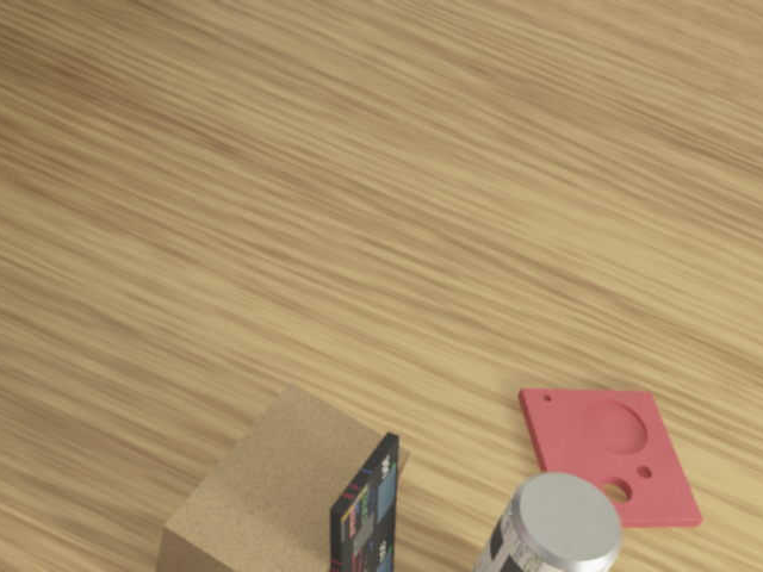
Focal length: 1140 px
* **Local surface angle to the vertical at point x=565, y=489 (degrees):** 90
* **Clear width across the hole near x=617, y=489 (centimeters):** 2.3
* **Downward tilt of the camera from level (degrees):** 43
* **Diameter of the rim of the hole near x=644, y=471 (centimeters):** 1.2
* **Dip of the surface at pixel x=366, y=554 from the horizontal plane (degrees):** 76
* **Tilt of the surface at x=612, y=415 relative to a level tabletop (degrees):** 0
